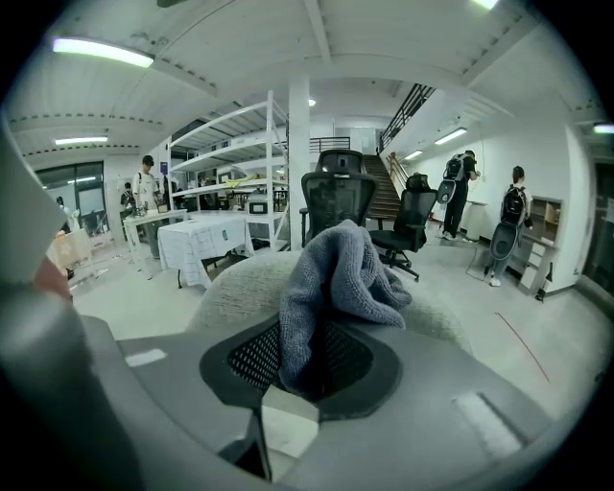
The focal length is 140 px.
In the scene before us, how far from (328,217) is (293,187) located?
956mm

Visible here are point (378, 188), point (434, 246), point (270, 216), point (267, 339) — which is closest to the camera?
point (267, 339)

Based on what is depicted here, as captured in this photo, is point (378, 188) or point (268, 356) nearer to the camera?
point (268, 356)

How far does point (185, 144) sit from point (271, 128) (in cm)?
170.5

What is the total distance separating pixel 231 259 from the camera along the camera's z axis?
184.5 centimetres

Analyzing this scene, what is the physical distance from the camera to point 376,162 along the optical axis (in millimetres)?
5122

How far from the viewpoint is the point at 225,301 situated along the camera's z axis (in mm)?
148

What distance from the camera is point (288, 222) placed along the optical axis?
203.2cm

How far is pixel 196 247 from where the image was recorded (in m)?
0.865

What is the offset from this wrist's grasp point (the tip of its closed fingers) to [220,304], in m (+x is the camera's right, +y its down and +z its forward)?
(-0.092, 0.019, 0.042)

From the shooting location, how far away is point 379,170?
4.739 metres

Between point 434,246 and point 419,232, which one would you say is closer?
point 419,232

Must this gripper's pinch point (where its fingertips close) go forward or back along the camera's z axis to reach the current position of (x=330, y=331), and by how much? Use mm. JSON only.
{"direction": "back", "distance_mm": 19}

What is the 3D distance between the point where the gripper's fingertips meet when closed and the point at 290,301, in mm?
21

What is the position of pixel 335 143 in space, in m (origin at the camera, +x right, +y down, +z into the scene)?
(1.431, -4.675, 5.992)

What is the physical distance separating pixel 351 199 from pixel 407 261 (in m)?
1.163

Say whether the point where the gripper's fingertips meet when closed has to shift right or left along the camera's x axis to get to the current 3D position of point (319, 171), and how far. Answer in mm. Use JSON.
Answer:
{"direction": "right", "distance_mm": 106}

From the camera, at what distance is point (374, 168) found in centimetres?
487.2

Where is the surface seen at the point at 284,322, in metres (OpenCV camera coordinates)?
(-0.013, 0.053, 0.088)

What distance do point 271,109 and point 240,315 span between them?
1730mm

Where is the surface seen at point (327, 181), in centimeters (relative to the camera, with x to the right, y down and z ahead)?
(14.5, -38.9, 88.1)

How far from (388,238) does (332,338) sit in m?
1.556

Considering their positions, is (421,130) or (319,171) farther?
(421,130)

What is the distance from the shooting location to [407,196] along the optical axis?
1.479 meters

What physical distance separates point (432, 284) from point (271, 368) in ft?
6.088

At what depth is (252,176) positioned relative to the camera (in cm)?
144.6

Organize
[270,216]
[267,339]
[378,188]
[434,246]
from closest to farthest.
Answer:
[267,339]
[378,188]
[270,216]
[434,246]
